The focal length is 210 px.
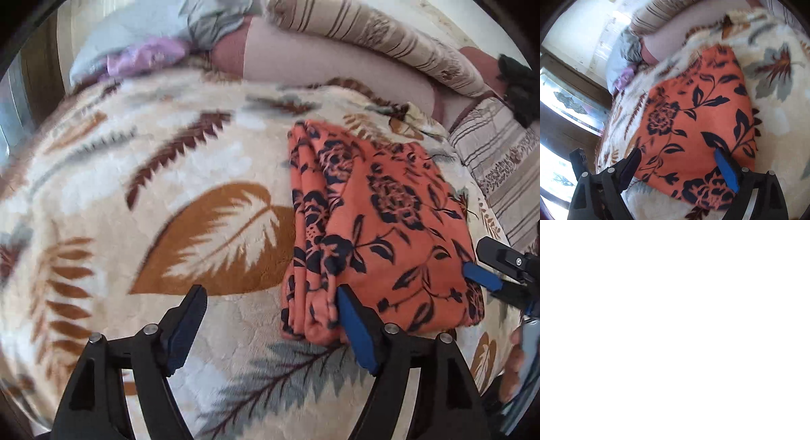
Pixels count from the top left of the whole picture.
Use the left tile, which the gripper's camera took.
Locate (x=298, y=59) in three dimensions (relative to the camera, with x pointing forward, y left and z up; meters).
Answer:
(0.377, -0.073, 0.428)

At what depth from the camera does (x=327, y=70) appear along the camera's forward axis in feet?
1.28

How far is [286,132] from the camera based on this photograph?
0.903 ft

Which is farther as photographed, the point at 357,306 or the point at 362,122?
the point at 362,122

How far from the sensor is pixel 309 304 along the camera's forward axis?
0.364 feet

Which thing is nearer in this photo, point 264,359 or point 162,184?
point 264,359

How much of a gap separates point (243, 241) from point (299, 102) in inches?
13.51

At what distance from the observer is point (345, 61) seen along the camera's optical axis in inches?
14.55

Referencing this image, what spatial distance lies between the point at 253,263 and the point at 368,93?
0.52 m

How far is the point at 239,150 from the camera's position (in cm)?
23.6

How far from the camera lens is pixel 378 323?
0.251 feet

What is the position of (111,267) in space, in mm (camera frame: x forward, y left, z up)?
(134, 131, -28)

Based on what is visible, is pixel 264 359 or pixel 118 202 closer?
pixel 264 359

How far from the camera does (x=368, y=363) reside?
0.06 metres

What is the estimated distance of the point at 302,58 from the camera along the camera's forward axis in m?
0.37

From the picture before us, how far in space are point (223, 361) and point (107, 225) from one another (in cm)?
15.8

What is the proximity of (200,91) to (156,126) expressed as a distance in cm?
15.7
